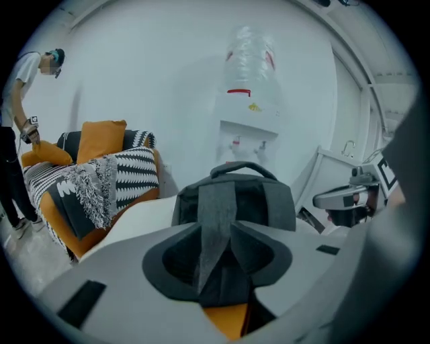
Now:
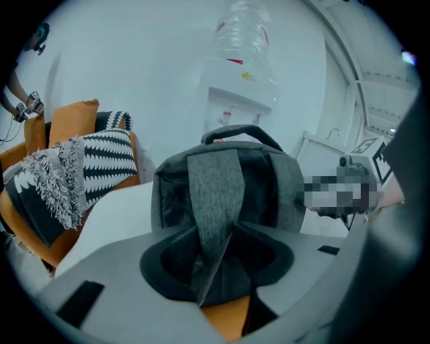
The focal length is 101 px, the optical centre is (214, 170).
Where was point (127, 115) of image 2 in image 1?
[152, 135]
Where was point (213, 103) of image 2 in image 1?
[224, 132]
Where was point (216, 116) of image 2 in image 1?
[227, 143]
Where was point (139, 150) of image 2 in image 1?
[161, 165]
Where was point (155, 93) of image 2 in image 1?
[176, 117]
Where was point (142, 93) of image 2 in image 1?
[164, 116]
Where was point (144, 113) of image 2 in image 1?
[166, 134]
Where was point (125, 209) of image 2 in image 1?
[151, 218]
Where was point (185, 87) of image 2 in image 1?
[202, 112]
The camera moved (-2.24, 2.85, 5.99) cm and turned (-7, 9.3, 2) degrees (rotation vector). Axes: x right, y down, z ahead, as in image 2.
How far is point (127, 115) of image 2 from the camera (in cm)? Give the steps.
Same point in image 1: (152, 135)
Lens distortion: too large to triangulate
Estimated depth ≈ 45.2 cm
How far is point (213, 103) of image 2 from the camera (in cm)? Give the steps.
Same point in image 1: (224, 132)
Lens distortion: too large to triangulate
Estimated depth ≈ 27.8 cm
